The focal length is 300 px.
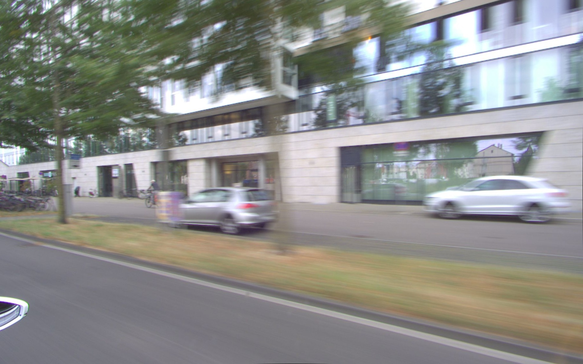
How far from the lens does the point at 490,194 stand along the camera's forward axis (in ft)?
35.8

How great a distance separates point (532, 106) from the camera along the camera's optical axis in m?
14.1

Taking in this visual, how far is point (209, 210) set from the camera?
9.55m

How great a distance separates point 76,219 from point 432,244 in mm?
13652

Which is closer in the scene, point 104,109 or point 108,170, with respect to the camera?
point 104,109

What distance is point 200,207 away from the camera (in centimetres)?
979

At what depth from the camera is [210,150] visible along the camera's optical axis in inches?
1010

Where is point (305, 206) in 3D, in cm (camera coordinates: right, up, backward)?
(87, -111, -1831)

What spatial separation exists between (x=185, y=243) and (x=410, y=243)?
5741 millimetres

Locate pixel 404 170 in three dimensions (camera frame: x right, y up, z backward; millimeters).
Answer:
(6635, 1000, -17631)

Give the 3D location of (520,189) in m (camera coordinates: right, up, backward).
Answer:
(8.63, -0.07, -11.24)

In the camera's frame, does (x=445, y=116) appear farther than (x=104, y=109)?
Yes

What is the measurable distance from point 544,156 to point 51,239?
19.4m

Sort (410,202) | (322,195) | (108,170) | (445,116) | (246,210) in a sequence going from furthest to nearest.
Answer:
(108,170), (322,195), (410,202), (445,116), (246,210)

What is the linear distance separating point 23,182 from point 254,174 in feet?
153

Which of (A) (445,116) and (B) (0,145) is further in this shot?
(B) (0,145)

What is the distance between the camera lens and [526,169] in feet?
46.9

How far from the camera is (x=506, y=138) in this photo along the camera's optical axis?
1468cm

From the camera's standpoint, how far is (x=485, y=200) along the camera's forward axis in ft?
36.0

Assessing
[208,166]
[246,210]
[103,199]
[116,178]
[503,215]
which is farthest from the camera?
[116,178]

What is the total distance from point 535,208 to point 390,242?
20.7 ft

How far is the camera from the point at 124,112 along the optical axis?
10257mm

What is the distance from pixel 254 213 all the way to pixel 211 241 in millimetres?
1849
